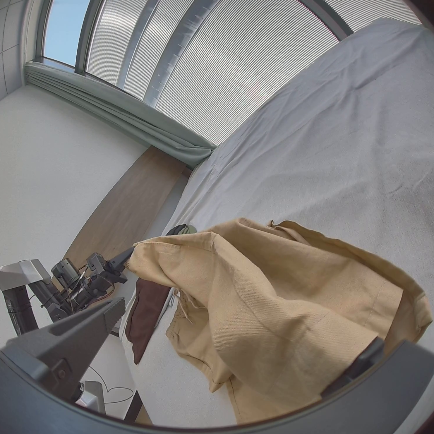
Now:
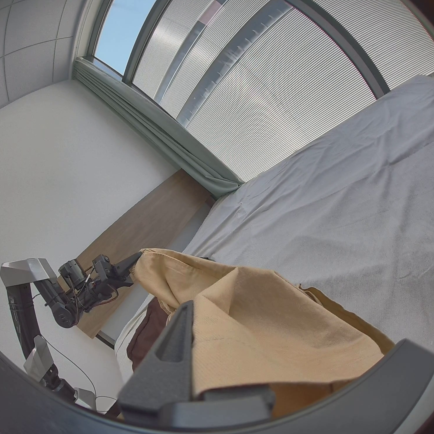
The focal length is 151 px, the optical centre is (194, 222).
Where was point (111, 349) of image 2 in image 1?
[116, 337]
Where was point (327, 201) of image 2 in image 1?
[293, 138]
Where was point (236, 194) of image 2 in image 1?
[210, 158]
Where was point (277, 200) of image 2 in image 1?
[246, 151]
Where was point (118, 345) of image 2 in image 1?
[121, 332]
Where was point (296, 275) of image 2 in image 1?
[267, 216]
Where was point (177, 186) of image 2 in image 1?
[150, 164]
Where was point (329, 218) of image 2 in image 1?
[296, 152]
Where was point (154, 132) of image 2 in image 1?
[116, 114]
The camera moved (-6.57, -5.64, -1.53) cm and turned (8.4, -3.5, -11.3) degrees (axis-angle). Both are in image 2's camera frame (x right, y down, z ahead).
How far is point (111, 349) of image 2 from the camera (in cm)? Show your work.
Same point in image 1: (116, 337)
Lens distortion: too large to triangulate
Estimated depth ≈ 65.7 cm
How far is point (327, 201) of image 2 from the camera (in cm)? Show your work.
Same point in image 1: (293, 138)
Lens distortion: too large to triangulate
Estimated depth ≈ 34.1 cm
